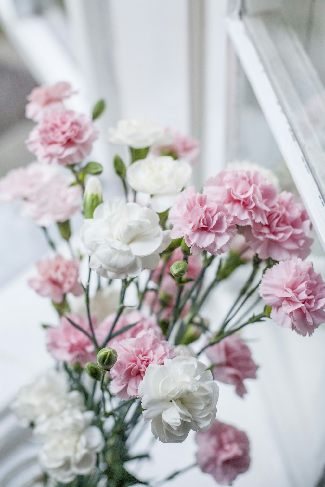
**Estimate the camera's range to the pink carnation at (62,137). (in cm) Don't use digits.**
Forty-one centimetres

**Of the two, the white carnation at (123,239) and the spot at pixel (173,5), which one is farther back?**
The spot at pixel (173,5)

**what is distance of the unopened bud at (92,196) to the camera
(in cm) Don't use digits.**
Forty centimetres

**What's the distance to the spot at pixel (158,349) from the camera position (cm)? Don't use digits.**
Thirty-six centimetres

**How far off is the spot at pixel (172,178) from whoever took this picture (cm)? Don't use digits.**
Forty centimetres

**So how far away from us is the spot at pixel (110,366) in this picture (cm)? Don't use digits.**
Thirty-six centimetres

